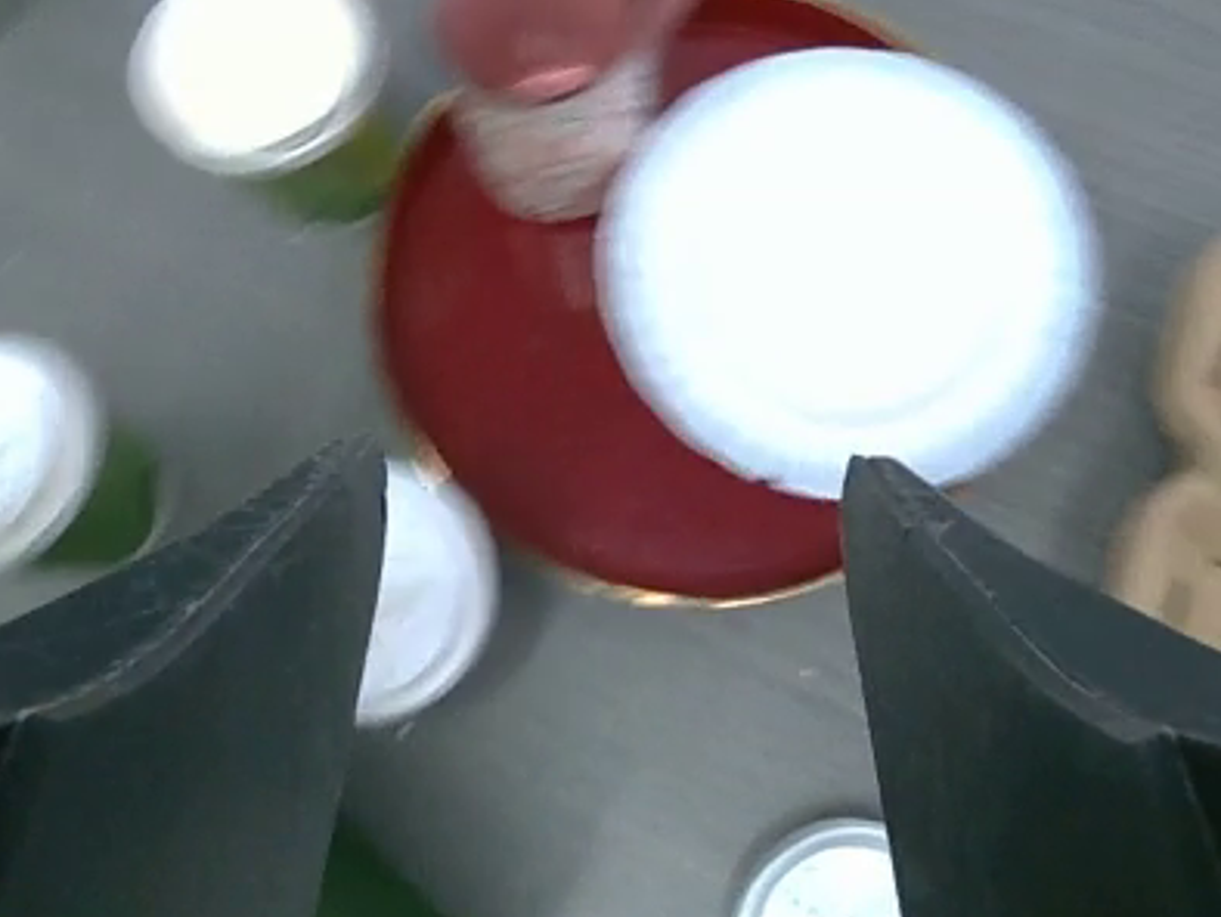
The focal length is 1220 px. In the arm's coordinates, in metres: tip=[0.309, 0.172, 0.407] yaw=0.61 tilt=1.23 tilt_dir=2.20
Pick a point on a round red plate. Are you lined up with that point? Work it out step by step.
Round red plate: at (512, 385)
Spot straight below the gripper: (680, 695)
Offset right in the image ≈ -0.075 m
Offset up in the image ≈ 0.137 m
Image right, in the arm's axes = (cos(yaw), sin(yaw)) = (cos(0.61), sin(0.61)) = (0.820, 0.573)
Image up, in the arm's axes = (-sin(yaw), cos(yaw)) = (-0.573, 0.820)
Move = offset right * image right + offset up * image up = -0.075 * (0.820, 0.573) + 0.137 * (-0.573, 0.820) = (-0.140, 0.069) m
Target = tip + move = (0.309, 0.172) + (-0.140, 0.069) = (0.169, 0.241) m
Length of the move = sqrt((-0.140)^2 + 0.069^2) = 0.156 m
Lined up (within 0.02 m)? 0.156 >= 0.02, so no
